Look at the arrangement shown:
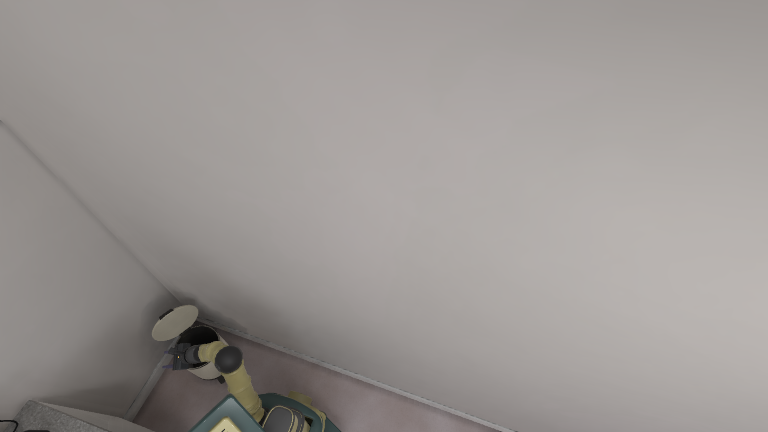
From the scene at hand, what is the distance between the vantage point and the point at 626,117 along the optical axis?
1.596 ft

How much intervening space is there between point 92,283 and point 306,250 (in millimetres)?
1120

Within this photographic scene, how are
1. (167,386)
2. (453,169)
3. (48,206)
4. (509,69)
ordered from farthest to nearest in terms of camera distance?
(167,386)
(48,206)
(453,169)
(509,69)

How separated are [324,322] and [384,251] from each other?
840 millimetres

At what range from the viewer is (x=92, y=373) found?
1.72m

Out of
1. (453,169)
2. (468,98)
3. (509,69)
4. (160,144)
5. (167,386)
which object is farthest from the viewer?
(167,386)

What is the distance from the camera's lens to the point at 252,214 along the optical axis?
103.6 cm

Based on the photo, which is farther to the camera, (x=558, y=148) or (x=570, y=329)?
(x=570, y=329)

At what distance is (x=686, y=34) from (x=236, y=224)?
3.597ft

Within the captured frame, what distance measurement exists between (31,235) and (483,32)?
5.166 ft

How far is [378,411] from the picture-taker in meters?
2.31

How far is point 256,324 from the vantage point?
210.6cm

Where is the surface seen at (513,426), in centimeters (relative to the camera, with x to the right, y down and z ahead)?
(78.1, 127.0, 217.3)

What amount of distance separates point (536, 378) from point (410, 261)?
2.749 ft

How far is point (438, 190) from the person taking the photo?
71.5 centimetres

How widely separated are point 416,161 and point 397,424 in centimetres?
214.8

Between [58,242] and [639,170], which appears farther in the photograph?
[58,242]

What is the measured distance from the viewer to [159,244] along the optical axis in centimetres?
149.7

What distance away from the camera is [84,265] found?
4.864 feet

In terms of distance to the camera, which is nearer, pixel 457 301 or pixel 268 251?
pixel 457 301

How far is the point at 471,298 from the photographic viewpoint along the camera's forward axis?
3.394 ft

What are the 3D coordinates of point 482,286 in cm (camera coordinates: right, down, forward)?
(26.3, 18.8, 96.2)

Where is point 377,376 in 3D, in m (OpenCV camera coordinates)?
(-0.040, 0.991, 2.223)
